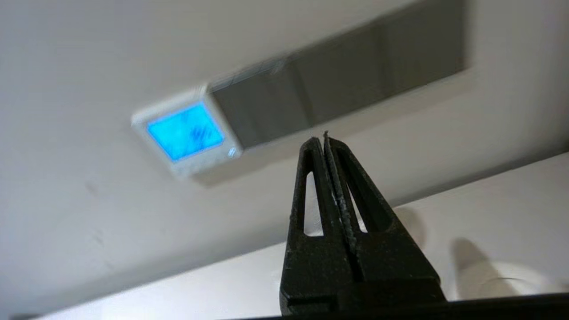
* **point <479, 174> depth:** 0.425 m
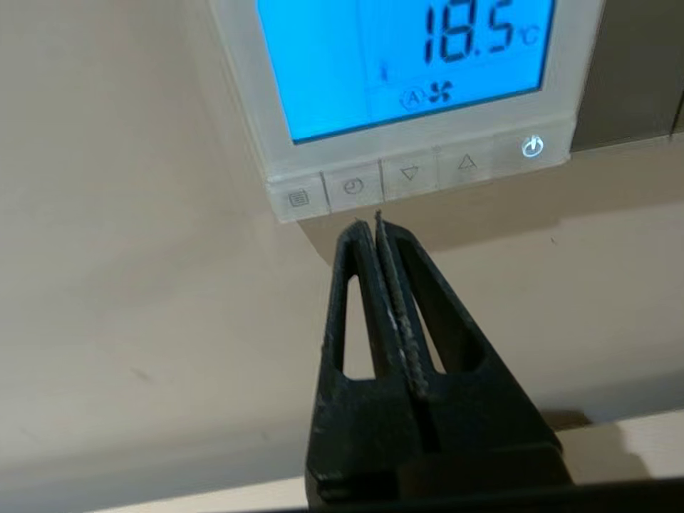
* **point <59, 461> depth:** 0.278 m
